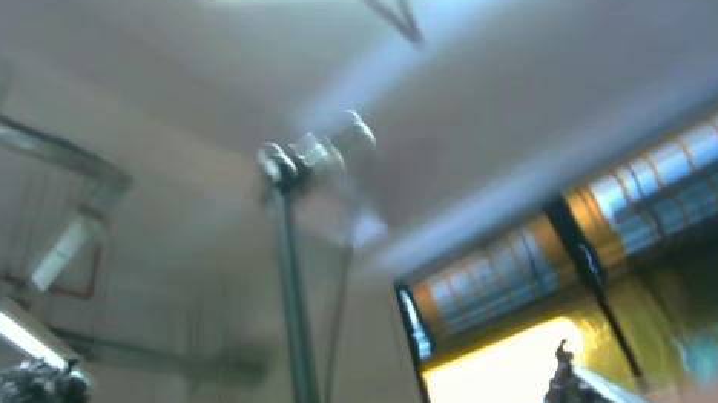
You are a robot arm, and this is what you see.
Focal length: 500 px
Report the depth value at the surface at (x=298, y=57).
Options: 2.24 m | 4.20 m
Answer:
2.24 m
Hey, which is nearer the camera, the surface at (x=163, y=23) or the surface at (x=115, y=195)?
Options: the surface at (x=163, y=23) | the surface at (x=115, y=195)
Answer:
the surface at (x=163, y=23)
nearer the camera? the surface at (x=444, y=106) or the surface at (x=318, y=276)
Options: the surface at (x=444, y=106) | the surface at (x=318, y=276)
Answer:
the surface at (x=444, y=106)
